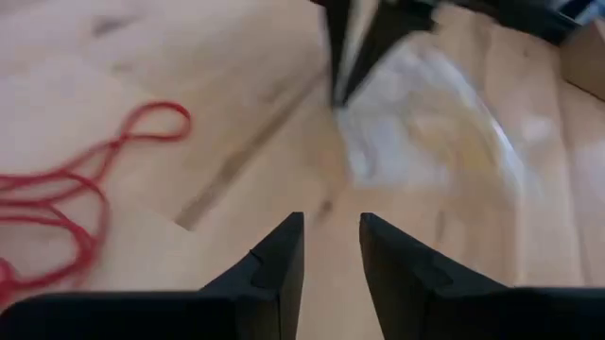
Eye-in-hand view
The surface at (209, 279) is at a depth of 134 mm.
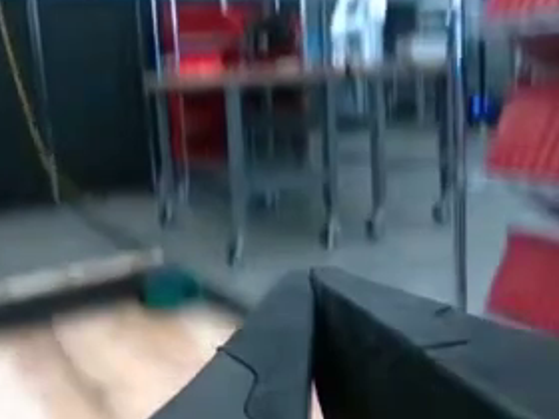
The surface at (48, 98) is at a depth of 4082 mm.
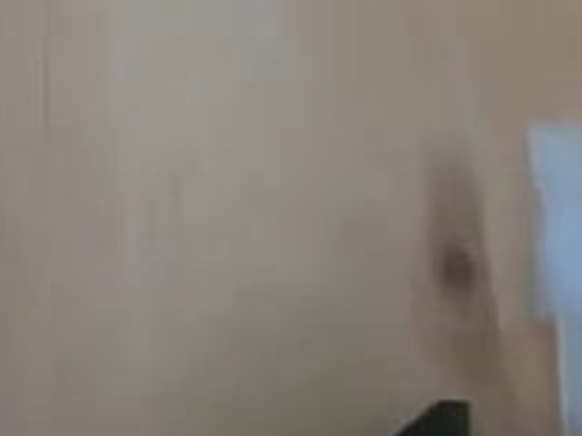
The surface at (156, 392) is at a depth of 109 mm.
